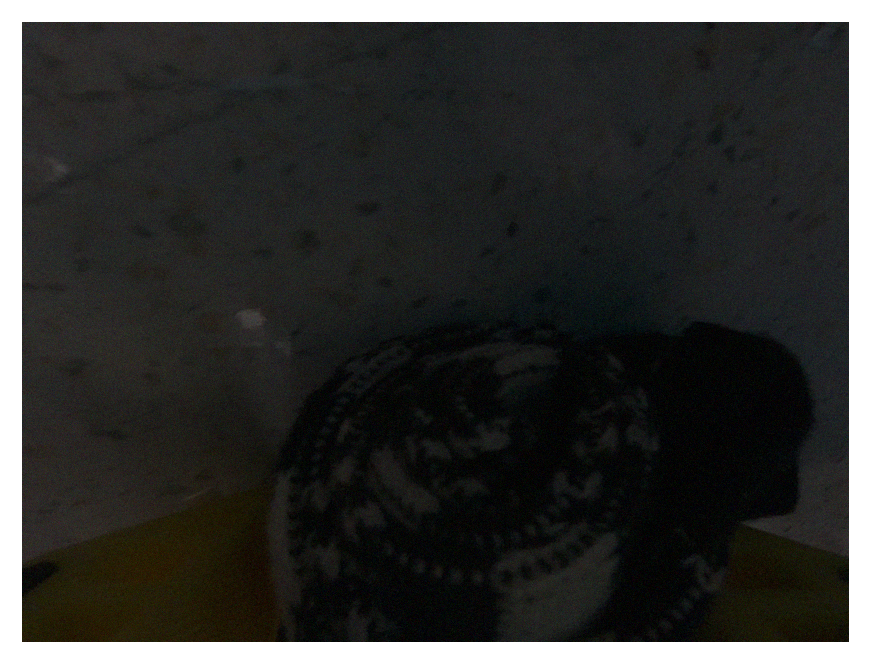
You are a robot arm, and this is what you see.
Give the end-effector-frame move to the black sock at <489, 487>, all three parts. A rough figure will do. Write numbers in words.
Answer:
right: zero inches / up: one inch / back: one inch
